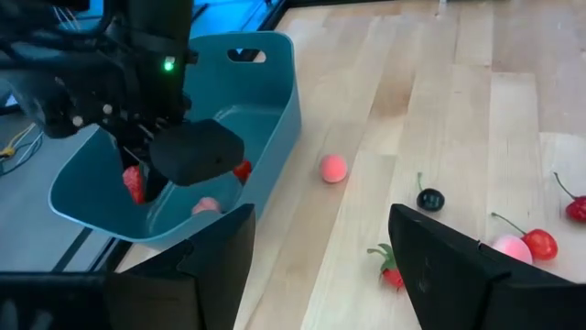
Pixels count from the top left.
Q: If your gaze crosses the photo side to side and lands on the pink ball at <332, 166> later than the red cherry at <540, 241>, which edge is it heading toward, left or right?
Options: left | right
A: left
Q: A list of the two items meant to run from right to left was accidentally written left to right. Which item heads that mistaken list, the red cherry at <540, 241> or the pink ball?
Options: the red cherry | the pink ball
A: the pink ball
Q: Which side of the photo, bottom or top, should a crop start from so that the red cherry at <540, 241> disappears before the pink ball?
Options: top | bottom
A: bottom
